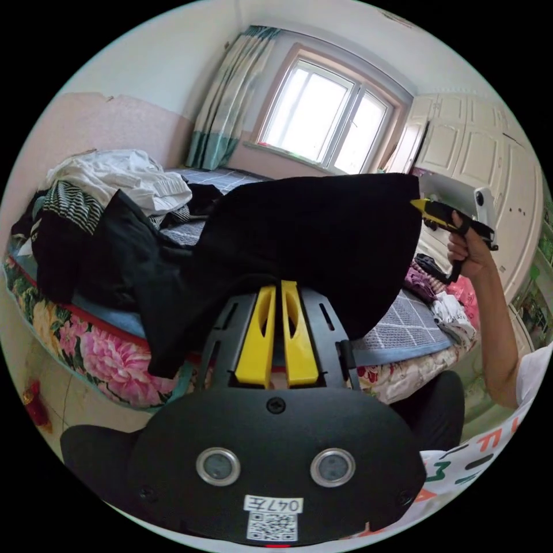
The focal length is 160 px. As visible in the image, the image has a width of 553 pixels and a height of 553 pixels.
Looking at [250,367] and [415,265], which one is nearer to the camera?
[250,367]

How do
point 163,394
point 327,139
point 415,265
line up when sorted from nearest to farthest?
point 163,394, point 415,265, point 327,139

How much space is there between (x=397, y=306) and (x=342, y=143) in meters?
2.279

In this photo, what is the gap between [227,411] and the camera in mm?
43

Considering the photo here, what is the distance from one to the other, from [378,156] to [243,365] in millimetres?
2807

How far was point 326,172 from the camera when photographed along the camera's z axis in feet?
5.890

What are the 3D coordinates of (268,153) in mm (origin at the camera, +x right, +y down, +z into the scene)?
(-112, -1552, 1620)

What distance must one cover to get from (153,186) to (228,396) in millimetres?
486

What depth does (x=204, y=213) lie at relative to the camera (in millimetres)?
465

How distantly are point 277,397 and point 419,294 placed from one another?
3.063 feet

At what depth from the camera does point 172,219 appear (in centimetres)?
39.0

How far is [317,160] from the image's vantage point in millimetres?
1823

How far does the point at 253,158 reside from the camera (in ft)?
5.390

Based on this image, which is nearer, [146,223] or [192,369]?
[192,369]

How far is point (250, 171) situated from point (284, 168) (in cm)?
42.8

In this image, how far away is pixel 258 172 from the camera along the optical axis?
5.806 ft

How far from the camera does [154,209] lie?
0.846 feet

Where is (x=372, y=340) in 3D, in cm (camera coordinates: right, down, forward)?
(21.4, 13.3, 31.6)

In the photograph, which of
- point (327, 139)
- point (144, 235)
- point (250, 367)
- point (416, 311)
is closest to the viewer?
point (250, 367)

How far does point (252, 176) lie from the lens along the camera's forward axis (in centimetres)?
172.8

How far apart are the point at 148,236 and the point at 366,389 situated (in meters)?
0.496

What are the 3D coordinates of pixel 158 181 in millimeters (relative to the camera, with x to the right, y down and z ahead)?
(-323, -269, 316)
